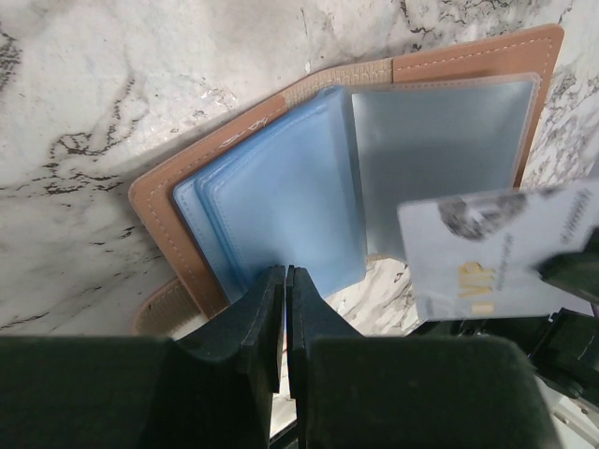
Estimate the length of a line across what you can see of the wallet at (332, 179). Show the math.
Actual size ≈ 15.1 cm
Edges: (173, 268), (557, 54)
Size in the image = √((557 - 173)² + (268 - 54)²) = 440 px
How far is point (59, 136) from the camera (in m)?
0.09
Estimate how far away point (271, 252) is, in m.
0.14
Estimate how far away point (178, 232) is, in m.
0.11
